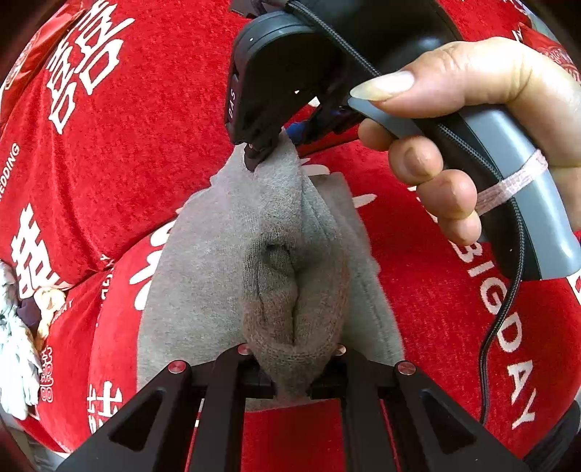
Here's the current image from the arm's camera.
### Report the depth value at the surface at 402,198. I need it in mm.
228

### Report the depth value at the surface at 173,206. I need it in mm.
341

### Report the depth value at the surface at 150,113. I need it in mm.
224

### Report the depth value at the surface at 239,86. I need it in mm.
69

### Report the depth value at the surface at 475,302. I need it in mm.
136

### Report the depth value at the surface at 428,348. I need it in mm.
133

